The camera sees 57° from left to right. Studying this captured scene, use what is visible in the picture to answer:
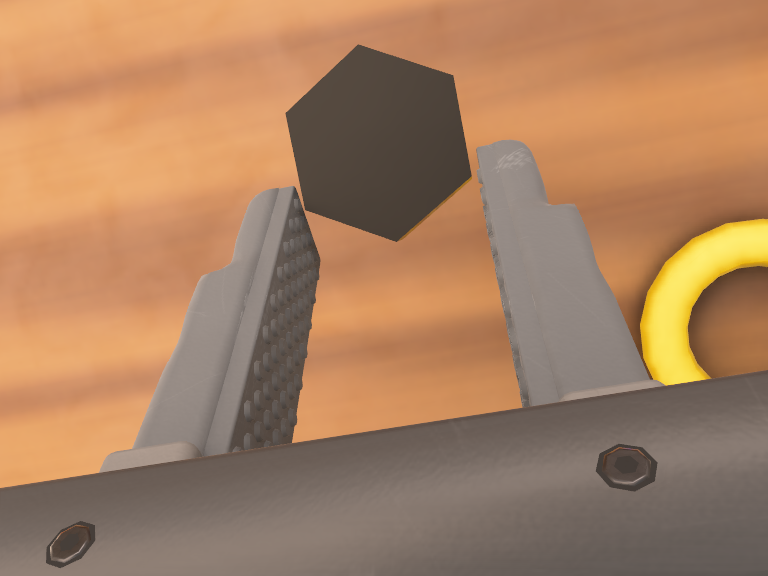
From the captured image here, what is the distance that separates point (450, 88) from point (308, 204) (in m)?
0.037

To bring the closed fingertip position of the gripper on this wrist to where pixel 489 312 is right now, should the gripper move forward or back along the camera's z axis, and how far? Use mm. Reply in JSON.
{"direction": "forward", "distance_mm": 110}

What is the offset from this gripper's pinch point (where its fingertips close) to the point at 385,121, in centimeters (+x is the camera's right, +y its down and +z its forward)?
(-0.2, -1.6, -1.0)

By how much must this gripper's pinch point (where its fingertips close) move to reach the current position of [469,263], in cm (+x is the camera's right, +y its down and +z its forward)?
(2.9, 0.9, 10.9)

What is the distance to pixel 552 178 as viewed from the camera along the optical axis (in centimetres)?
25.4

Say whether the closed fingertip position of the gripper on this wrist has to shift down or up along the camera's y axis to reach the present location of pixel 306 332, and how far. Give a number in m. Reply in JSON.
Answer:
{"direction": "down", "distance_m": 0.026}

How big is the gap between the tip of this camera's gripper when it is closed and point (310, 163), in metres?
0.020

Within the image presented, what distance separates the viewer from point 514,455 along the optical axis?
62 millimetres

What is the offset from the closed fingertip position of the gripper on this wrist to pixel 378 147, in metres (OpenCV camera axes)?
(-0.003, -0.011, -0.009)

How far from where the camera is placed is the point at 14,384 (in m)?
0.289

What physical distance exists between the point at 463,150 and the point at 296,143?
0.034 metres

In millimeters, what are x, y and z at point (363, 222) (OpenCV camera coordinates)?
(-4, -13, 144)

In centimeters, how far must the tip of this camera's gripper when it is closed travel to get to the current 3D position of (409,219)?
1.0

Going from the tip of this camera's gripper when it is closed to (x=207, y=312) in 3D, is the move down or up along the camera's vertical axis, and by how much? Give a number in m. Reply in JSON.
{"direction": "down", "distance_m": 0.022}

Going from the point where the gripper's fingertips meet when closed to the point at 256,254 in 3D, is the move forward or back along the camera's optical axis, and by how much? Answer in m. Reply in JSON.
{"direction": "back", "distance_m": 0.024}

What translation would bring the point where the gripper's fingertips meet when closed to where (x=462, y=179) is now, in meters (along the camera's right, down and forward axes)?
(0.013, -0.004, -0.011)

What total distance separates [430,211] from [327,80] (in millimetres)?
34

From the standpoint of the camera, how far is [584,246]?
0.106 meters

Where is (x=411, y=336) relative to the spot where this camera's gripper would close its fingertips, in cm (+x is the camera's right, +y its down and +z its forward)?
(0.8, 3.6, 11.5)

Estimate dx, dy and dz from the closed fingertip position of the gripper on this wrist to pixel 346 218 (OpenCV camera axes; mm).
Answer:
(-10, 3, -7)
